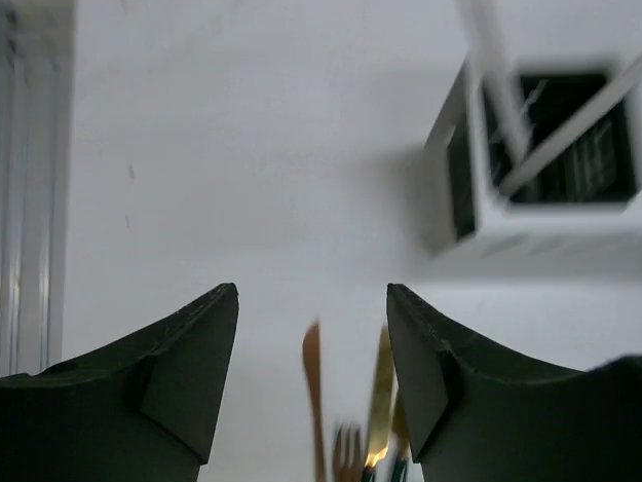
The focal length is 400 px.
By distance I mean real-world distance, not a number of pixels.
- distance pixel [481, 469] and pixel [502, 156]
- 10 inches
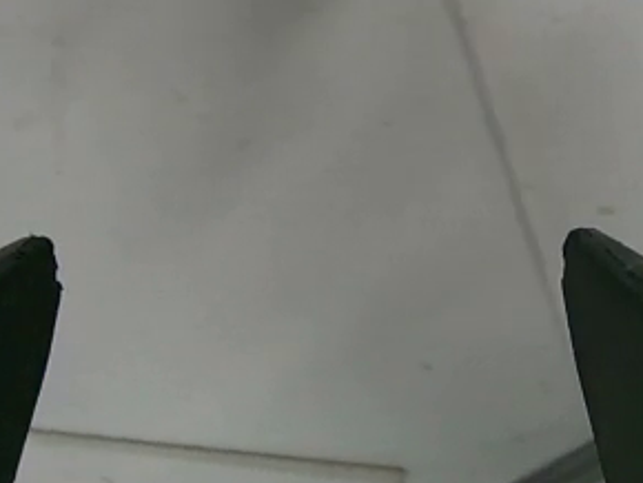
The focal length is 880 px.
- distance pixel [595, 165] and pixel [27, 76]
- 6 inches
